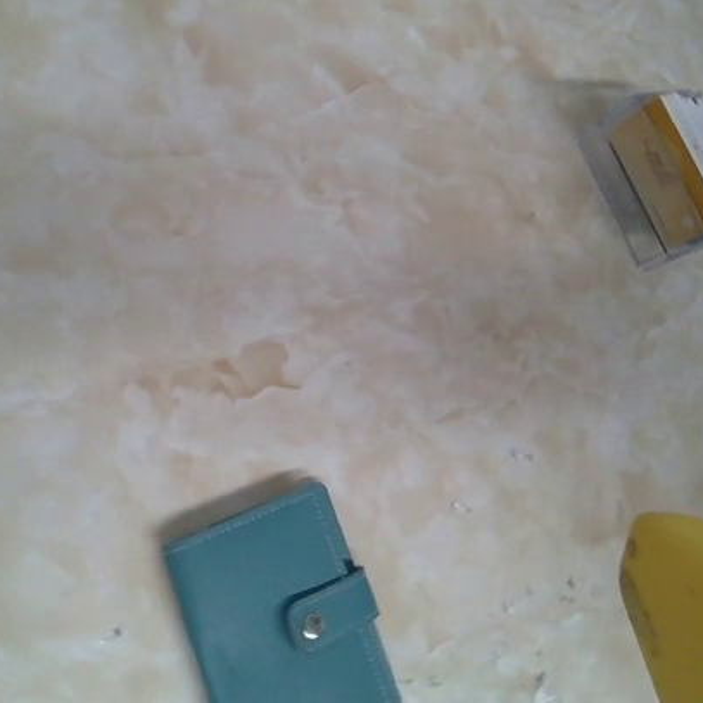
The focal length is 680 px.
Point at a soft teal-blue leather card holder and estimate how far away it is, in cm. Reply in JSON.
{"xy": [277, 600], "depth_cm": 28.4}
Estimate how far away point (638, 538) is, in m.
0.091
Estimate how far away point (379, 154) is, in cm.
40.2
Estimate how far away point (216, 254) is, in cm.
33.9
